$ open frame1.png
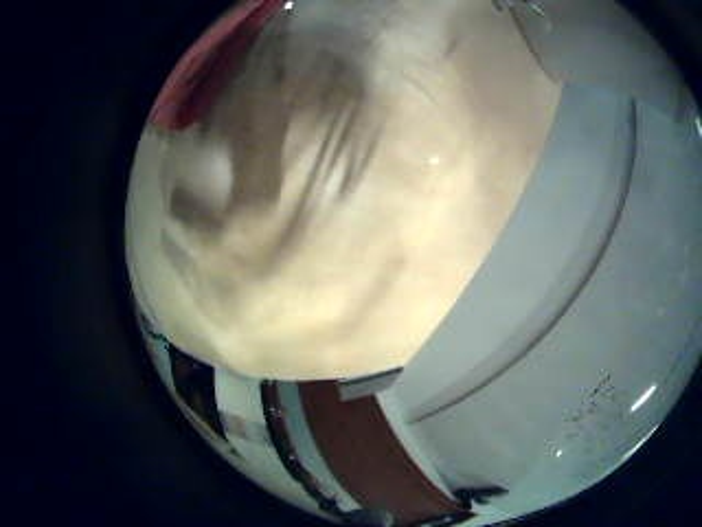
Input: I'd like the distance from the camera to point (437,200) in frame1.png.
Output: It's about 5.3 inches away.
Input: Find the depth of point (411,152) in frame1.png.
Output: It's 4.1 inches away.
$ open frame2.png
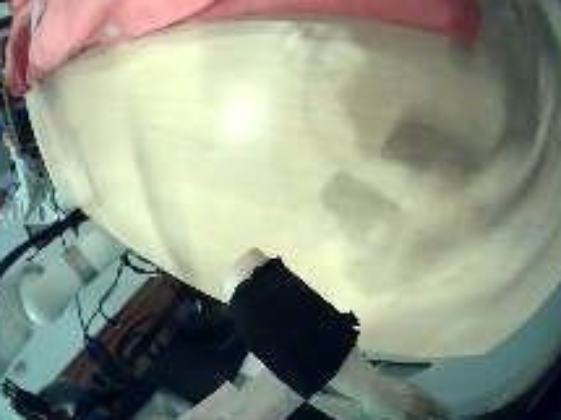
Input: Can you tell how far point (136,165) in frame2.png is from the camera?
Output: Maybe 6.4 inches.
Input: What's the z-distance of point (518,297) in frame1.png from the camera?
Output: Estimated at 21.3 inches.
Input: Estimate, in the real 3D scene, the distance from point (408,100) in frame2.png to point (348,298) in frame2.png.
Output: Somewhere around 6.4 inches.
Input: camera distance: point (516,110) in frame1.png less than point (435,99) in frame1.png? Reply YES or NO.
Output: NO
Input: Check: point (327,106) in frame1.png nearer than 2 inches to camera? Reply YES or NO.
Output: NO
